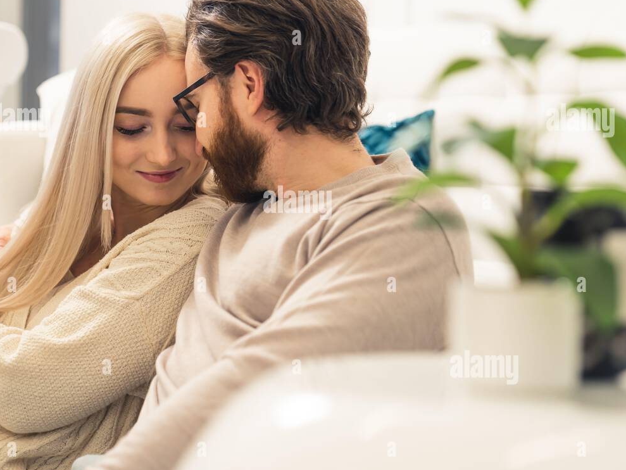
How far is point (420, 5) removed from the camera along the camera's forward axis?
3.01 m

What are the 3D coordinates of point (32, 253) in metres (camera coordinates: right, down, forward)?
(-0.46, 0.03, 1.42)

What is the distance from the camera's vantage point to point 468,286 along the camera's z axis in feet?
1.95

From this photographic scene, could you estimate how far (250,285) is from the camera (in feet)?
3.75

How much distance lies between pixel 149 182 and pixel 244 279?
0.31m

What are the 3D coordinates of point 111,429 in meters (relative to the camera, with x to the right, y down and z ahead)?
(-0.29, 0.28, 1.25)

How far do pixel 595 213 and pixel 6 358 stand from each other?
2.80 feet

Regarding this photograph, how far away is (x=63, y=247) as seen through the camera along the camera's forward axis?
1367 mm

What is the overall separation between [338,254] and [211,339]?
231 mm

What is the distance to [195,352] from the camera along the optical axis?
1.12 meters

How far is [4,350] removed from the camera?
118cm

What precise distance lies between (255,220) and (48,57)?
327 centimetres

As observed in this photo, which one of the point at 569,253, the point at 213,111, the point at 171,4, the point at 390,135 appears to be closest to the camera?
the point at 569,253

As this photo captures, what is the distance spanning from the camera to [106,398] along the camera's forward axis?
3.94ft

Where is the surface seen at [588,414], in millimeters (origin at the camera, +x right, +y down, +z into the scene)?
(175, 114, 554)

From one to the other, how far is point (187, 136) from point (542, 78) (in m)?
1.00

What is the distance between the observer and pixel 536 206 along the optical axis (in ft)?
1.93

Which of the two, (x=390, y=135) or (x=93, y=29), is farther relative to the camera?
(x=93, y=29)

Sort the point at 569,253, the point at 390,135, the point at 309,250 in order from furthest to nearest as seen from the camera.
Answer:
the point at 390,135 > the point at 309,250 > the point at 569,253

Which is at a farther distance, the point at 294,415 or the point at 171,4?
the point at 171,4

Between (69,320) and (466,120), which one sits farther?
(69,320)

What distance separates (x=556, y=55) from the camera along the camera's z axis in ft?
6.38

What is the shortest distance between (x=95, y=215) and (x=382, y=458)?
955 millimetres
